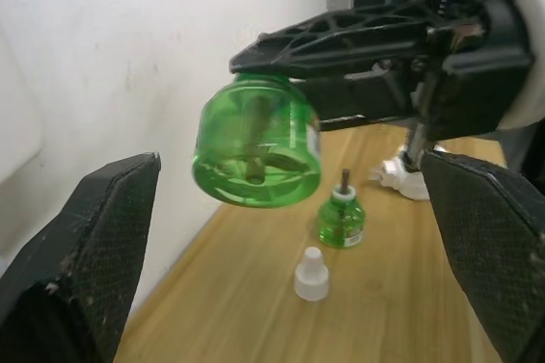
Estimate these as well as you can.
the white cap @ (x=310, y=274) width estimate	25 mm
the white cap @ (x=310, y=274) size along longest axis	41 mm
the white cap @ (x=310, y=274) z-depth	285 mm
